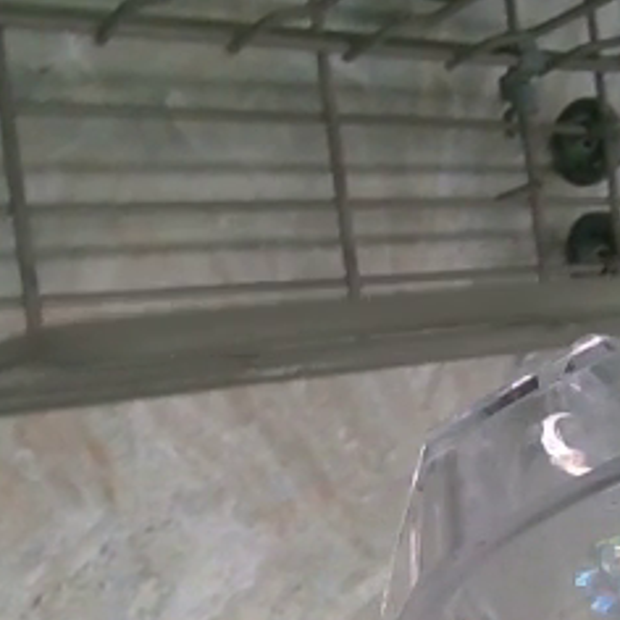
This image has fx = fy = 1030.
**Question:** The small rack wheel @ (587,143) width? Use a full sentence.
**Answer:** The estimated width of the small rack wheel @ (587,143) is 3.1 cm.

